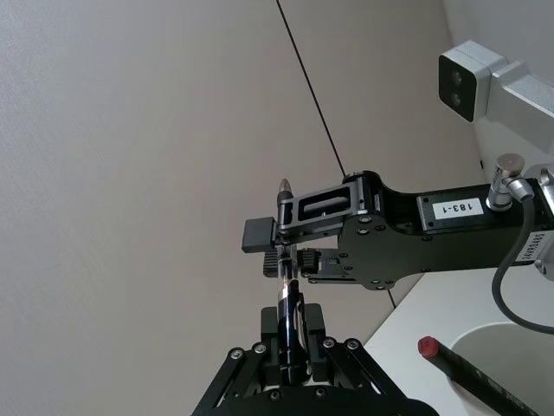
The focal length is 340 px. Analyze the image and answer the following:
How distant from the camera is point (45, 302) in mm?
264

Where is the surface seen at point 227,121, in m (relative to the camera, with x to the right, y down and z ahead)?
(-0.057, -0.089, 0.376)

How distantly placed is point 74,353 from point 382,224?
26.8 centimetres

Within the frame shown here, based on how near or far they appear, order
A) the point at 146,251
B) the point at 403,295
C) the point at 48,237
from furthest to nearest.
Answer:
the point at 403,295 → the point at 146,251 → the point at 48,237

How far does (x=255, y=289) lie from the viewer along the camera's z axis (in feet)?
1.253

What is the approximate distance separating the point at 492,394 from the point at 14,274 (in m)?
0.362

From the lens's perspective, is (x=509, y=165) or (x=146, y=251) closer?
(x=509, y=165)

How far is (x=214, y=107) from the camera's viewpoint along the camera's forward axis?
368 millimetres

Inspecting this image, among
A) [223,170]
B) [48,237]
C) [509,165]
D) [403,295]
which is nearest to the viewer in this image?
[509,165]

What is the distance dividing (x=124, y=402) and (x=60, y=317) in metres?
0.094

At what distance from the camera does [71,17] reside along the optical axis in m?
0.291

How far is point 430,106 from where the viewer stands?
0.640 m

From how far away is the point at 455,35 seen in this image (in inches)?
26.88

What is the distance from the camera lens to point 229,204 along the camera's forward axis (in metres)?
0.370

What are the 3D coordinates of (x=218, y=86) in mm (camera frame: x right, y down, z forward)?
(-66, -128, 373)

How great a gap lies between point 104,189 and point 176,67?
0.143m

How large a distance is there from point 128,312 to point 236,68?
0.918 ft

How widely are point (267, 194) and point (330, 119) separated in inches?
6.12

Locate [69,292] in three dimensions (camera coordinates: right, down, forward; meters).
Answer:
(-0.169, 0.073, 0.274)

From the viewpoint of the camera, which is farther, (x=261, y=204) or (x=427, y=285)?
(x=427, y=285)

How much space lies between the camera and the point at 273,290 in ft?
1.301

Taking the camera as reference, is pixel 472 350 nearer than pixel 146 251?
Yes

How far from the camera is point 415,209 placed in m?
0.161
